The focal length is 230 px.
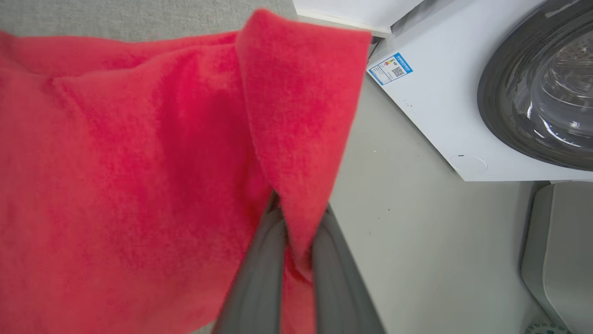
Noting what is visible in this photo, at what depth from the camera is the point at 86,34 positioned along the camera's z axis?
0.124 metres

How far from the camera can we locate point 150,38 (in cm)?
14.2

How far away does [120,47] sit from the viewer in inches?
5.30

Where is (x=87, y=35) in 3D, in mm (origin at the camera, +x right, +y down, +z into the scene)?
(-120, -75, 125)

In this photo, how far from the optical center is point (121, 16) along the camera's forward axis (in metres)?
0.135

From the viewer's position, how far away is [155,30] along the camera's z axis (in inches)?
5.67

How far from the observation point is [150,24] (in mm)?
143

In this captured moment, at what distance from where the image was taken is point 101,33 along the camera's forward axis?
0.128 m

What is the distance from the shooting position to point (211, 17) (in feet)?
0.541

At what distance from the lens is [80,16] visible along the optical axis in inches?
4.91
